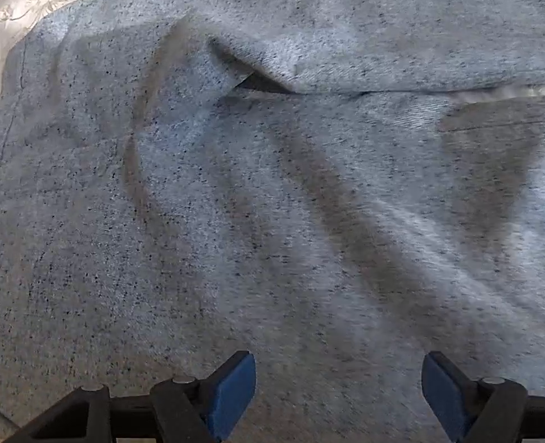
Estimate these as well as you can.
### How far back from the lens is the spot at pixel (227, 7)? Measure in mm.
Close to 304 mm.

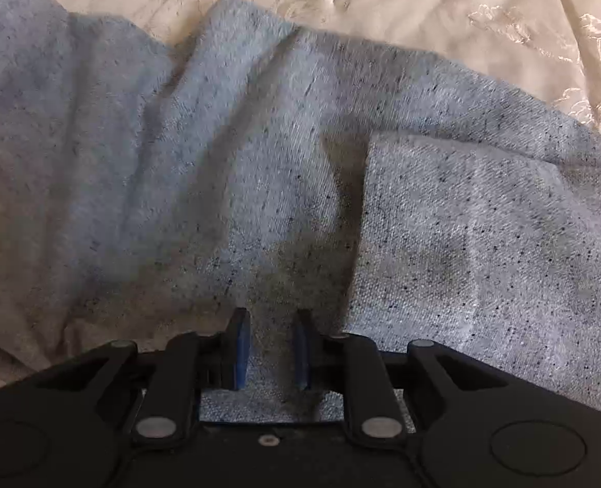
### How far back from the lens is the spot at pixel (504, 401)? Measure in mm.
Close to 61 mm.

